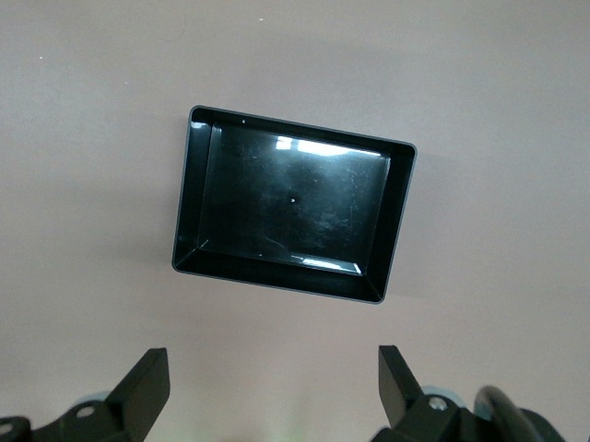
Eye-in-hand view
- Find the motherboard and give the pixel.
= not in frame
